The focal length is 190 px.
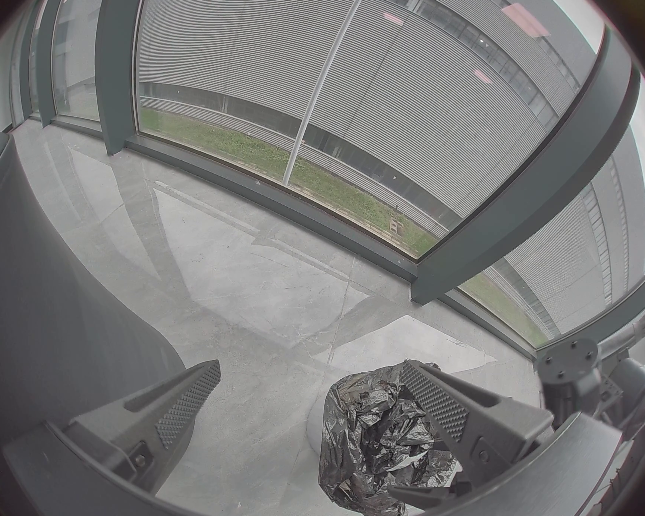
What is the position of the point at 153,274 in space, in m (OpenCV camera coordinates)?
(-0.422, 0.036, 0.381)

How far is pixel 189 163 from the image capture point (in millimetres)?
587

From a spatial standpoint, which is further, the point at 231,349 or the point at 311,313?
the point at 311,313

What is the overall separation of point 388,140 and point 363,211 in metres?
0.254

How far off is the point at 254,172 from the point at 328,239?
373 mm

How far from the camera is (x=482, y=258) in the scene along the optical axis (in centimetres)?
47.8

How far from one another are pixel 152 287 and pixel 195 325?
0.498 ft

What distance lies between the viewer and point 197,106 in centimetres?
49.4

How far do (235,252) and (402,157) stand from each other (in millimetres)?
552

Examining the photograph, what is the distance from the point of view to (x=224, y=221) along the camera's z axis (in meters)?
0.559

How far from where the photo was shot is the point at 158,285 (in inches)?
14.66

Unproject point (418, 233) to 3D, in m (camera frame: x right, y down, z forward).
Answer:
(0.355, -0.091, 0.679)

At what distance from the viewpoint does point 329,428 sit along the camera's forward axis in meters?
0.174

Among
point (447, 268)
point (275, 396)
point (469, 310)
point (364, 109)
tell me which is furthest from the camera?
point (469, 310)

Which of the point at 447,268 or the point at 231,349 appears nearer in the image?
the point at 231,349

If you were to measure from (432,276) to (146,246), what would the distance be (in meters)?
0.908

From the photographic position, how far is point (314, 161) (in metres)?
0.591

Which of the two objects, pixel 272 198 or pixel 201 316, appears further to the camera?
pixel 272 198

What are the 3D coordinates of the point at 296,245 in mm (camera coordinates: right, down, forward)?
(-85, -42, 623)

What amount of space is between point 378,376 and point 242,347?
301mm

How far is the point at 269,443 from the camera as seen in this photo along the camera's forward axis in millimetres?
288

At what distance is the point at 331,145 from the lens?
0.541 meters

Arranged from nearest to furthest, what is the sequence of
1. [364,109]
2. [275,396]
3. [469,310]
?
[275,396]
[364,109]
[469,310]
